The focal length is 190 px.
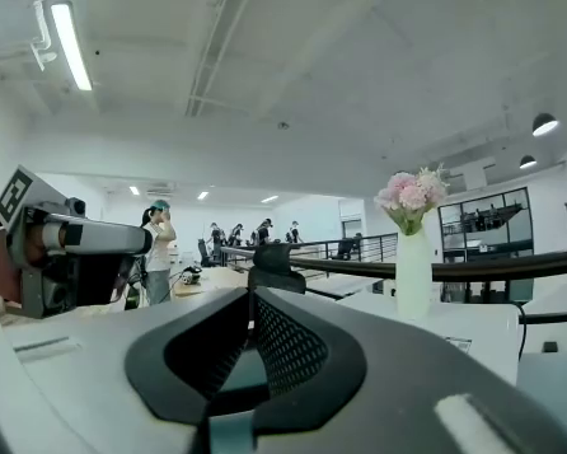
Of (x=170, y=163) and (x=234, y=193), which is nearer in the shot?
(x=170, y=163)

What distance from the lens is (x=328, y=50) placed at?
6.371 ft

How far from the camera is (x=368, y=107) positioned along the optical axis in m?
3.241

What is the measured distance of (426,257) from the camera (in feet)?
1.174

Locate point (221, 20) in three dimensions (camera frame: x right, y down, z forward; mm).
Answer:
(-586, -2219, 1303)

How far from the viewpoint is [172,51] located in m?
1.547

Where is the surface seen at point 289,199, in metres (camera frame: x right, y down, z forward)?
(0.167, -0.770, 5.305)

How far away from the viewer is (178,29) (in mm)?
1279

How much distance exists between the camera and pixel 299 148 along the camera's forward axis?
404.0cm

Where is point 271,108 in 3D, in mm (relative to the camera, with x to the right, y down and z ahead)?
(-171, -2159, 3115)

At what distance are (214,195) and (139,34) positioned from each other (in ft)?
12.647

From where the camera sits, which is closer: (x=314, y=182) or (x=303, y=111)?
(x=303, y=111)

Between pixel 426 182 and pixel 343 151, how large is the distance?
4956mm

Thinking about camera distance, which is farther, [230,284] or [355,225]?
[355,225]

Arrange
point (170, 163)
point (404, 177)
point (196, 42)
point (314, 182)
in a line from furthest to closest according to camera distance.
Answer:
point (314, 182) → point (170, 163) → point (196, 42) → point (404, 177)

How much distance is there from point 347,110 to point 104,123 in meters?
4.510

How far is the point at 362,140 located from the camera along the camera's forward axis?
4386 mm

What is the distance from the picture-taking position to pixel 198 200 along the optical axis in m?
4.979

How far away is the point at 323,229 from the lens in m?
5.711

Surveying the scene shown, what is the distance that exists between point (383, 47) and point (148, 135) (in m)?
3.921

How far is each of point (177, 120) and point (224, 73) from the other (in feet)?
4.085

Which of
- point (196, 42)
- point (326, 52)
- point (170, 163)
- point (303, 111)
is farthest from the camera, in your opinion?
point (303, 111)

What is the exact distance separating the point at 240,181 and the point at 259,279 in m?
2.645
